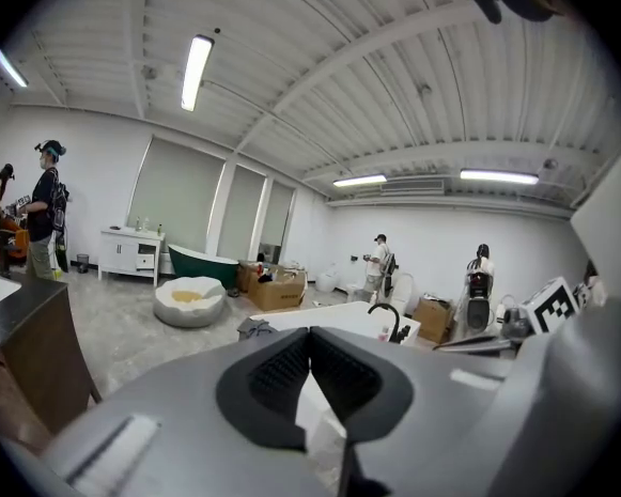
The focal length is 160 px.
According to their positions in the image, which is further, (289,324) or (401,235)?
(401,235)

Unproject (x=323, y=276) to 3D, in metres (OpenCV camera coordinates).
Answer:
(0.345, 0.743, 4.255)

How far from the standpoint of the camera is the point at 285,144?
8.808 ft

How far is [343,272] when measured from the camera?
14.499 feet

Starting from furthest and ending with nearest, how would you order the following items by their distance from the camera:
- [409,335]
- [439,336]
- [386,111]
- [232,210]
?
[232,210]
[439,336]
[386,111]
[409,335]

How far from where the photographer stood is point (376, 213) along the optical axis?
3.981m

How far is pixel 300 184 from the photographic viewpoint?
4.096 meters

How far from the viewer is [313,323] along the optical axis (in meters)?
1.240

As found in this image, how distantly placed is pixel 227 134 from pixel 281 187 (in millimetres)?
1770

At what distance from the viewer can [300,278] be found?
8.773 feet

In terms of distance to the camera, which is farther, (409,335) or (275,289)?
(275,289)

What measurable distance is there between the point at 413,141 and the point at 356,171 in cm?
144.3

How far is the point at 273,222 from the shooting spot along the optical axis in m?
3.875

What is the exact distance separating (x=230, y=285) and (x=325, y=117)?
314.3cm

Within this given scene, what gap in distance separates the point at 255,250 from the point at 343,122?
299.4cm

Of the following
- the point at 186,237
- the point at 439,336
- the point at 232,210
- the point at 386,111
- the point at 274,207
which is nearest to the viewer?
the point at 386,111

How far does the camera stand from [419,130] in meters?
1.626

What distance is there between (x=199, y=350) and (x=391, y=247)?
12.890 feet

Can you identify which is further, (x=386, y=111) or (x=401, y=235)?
(x=401, y=235)

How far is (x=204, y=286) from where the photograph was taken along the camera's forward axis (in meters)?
1.863

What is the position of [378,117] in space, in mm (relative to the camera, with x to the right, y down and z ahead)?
(886, -1681, 1648)

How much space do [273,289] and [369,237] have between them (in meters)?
2.841

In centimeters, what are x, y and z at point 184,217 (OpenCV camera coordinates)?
(-237.0, -59.5, 253.2)
